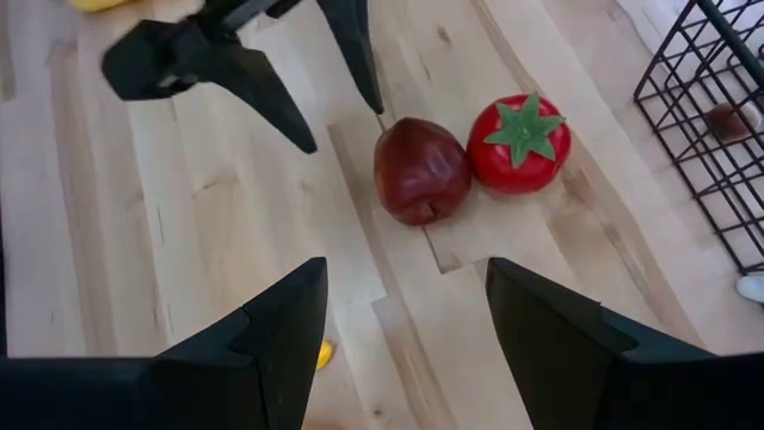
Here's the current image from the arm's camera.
Operator: Camera-frame coordinates of the apple (x right, y down, z forward), in centimetres?
Robot: 2.7, -2.4, 25.1
